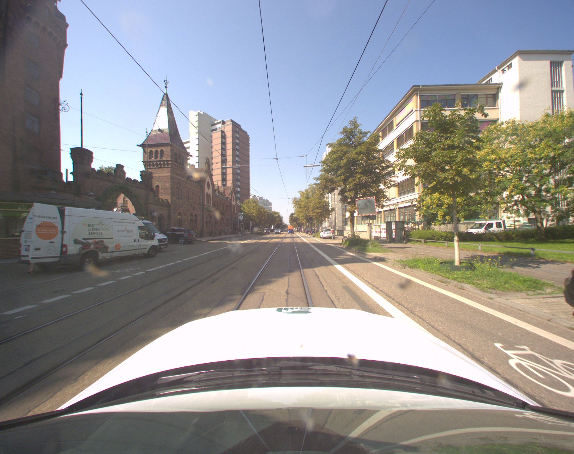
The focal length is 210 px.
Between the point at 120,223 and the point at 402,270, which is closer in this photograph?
the point at 402,270

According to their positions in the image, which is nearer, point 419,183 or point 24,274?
point 419,183

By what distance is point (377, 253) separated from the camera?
12.0 meters

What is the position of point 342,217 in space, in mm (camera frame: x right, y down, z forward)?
(17351, -2605, 71696)

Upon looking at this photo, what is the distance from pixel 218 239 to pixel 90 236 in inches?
901

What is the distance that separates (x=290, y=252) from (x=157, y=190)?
73.3ft

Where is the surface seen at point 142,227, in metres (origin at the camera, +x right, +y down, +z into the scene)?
(-8.21, 0.07, 11.85)

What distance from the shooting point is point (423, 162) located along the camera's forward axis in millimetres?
6771

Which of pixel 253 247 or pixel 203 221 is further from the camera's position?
pixel 203 221

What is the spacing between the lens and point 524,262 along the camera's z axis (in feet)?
26.0

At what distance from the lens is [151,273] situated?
8.01 meters

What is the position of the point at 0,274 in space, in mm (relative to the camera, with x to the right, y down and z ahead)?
(-10949, 1816, 8086)

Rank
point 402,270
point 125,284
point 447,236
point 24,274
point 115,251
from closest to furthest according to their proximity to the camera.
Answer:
point 125,284 → point 402,270 → point 24,274 → point 115,251 → point 447,236

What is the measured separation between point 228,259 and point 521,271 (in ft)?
37.0

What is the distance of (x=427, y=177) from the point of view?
6.44 metres

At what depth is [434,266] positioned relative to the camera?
7048 mm

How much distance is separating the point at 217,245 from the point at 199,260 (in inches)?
419

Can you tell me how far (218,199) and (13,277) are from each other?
37611mm

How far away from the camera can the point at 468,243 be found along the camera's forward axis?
47.7ft

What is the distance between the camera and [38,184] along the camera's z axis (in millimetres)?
14275

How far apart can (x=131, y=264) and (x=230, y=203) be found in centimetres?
4303

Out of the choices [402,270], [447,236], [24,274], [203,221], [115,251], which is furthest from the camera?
[203,221]

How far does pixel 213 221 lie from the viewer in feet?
130
